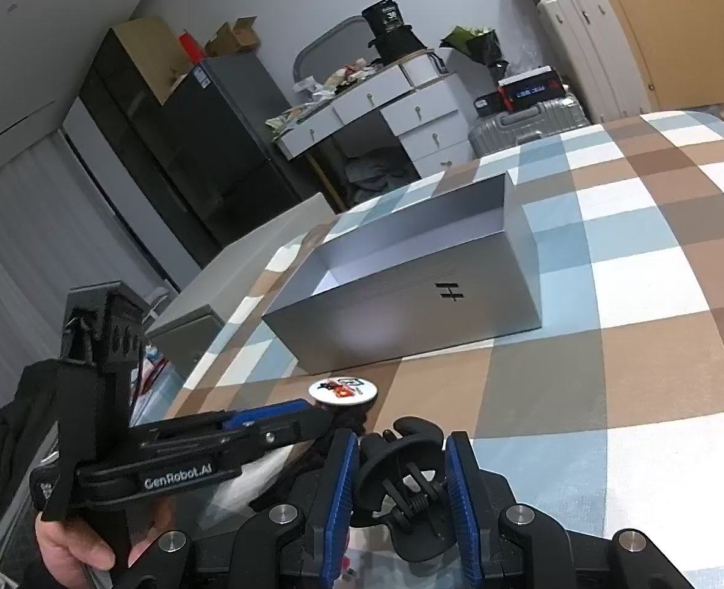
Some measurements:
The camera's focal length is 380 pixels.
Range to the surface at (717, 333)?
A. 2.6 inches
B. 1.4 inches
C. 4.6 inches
C
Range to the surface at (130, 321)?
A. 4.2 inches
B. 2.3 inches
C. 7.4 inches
C
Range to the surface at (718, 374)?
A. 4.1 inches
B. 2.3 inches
A
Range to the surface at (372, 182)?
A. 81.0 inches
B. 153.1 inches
A
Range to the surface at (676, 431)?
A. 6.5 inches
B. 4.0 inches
B
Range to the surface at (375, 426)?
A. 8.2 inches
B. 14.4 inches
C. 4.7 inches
A
